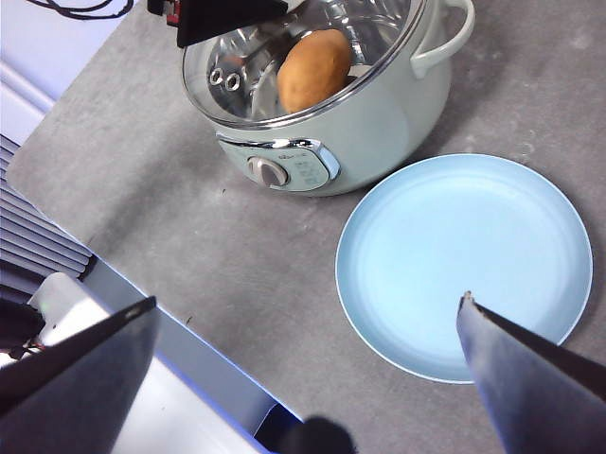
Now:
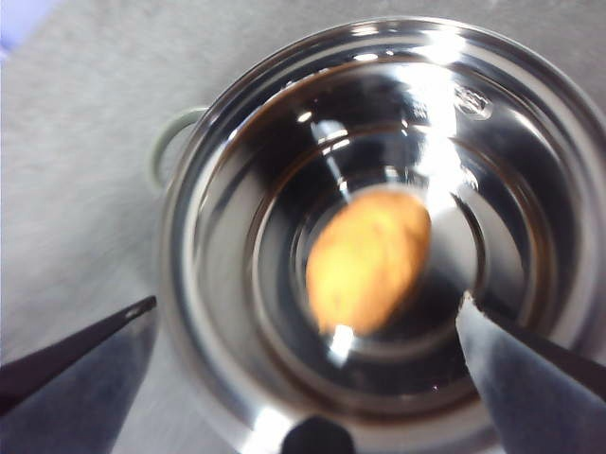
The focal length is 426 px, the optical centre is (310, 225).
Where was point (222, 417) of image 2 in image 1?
[230, 128]
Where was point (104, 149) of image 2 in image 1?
[152, 104]
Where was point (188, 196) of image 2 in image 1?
[203, 51]
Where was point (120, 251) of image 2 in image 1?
[168, 156]
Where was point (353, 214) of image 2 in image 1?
[299, 43]
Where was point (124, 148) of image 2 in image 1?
[165, 99]
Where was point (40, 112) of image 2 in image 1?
[106, 96]
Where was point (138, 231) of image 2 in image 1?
[179, 142]
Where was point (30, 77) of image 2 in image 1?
[98, 79]
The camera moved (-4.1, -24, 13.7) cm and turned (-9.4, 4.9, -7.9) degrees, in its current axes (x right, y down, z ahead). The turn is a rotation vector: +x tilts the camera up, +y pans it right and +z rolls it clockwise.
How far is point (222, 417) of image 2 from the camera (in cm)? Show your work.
In image 1: (230, 128)
Lens distortion: small
With the camera's turn undone = (230, 128) rotated by (9.4, -4.9, 7.9) degrees = (206, 35)
Disparity in y = 35 − 417 = -382 px
Pixels from centre = 35 − 225 = -190 px
Depth = (focal length × move down − pixels from centre × move ahead) / disparity = (426 × (-24) − (-190) × 13.7) / (-382) = (-10224 − (-2603)) / (-382) = -7621 / (-382) = 20.0 cm
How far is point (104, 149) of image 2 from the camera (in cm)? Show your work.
In image 1: (152, 104)
Lens distortion: small
With the camera's turn undone = (152, 104) rotated by (9.4, -4.9, 7.9) degrees = (122, -8)
Disparity in y = -8 − 149 = -157 px
Pixels from centre = -8 − 225 = -233 px
Depth = (focal length × move down − pixels from centre × move ahead) / disparity = (426 × (-24) − (-233) × 13.7) / (-157) = (-10224 − (-3192.1)) / (-157) = -7031.9 / (-157) = 44.8 cm
